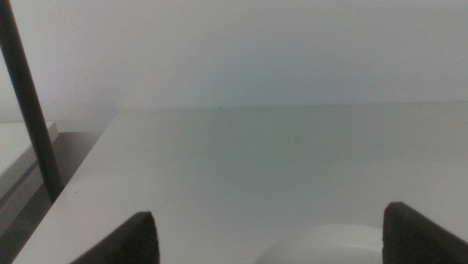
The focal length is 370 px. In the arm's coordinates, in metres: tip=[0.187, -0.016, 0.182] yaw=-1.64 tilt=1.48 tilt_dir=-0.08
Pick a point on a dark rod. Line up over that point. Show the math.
Dark rod: pixel (13, 52)
Going straight down, the gripper lands: below the image
Gap right in the image ≈ -0.263 m
Gap up in the image ≈ 0.299 m
Image right, in the arm's axes = (cos(yaw), sin(yaw)) = (cos(-1.64), sin(-1.64)) = (-0.069, -0.998)
Image up, in the arm's axes = (-sin(yaw), cos(yaw)) = (0.998, -0.069)
Move = gap right × image right + gap up × image up = -0.263 × (-0.069, -0.998) + 0.299 × (0.998, -0.069) = (0.317, 0.242) m
Goal = tip + move = (0.187, -0.016) + (0.317, 0.242) = (0.504, 0.226) m
Length of the move = √(0.317² + 0.242²) = 0.399 m
Lined up to begin with (within 0.02 m)? 0.399 ≥ 0.02, so no
